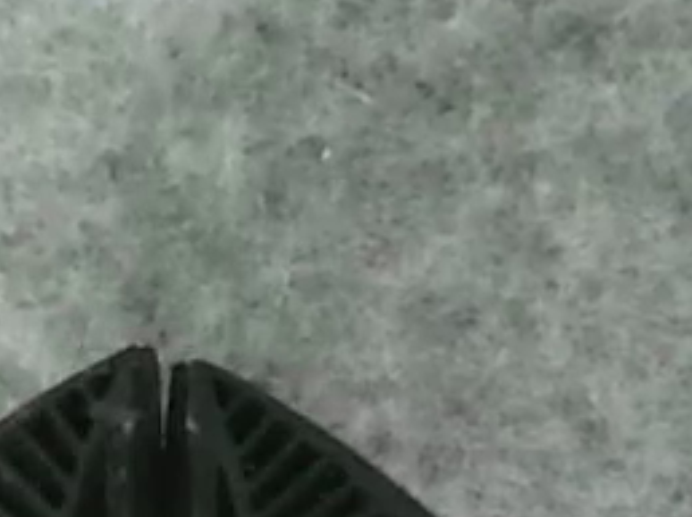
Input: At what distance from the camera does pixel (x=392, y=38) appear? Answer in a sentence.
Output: It's about 11.9 centimeters away.
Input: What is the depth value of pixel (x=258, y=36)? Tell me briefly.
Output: Roughly 11.7 centimeters.
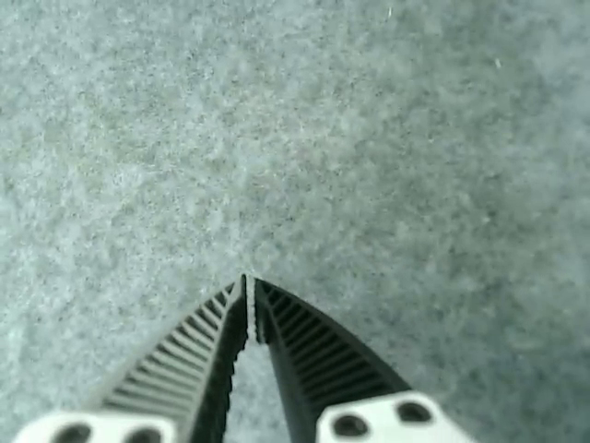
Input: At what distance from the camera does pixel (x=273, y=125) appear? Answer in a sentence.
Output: It's about 15.4 centimeters away.
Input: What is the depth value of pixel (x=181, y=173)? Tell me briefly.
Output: Roughly 16.0 centimeters.
